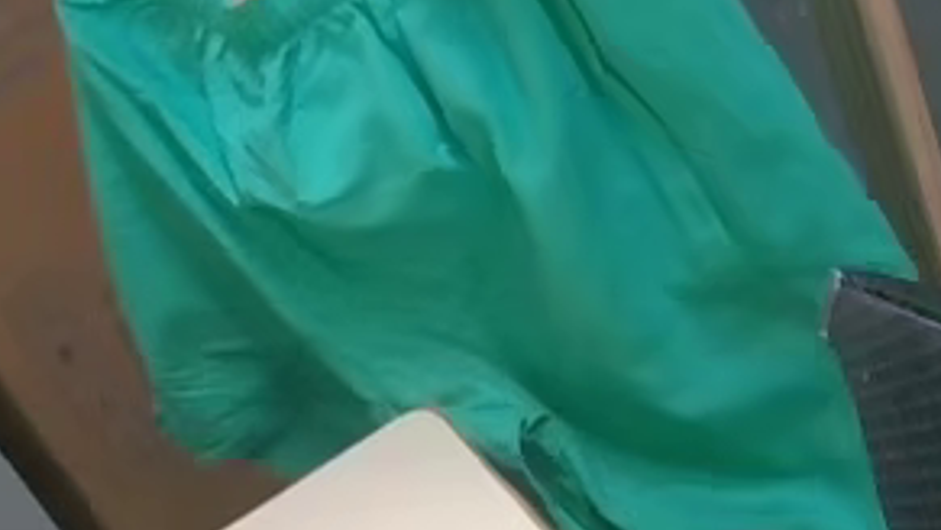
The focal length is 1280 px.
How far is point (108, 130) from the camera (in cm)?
57.0
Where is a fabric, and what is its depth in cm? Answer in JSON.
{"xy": [502, 182], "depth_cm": 49.6}
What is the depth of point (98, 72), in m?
0.554
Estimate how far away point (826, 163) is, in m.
0.478
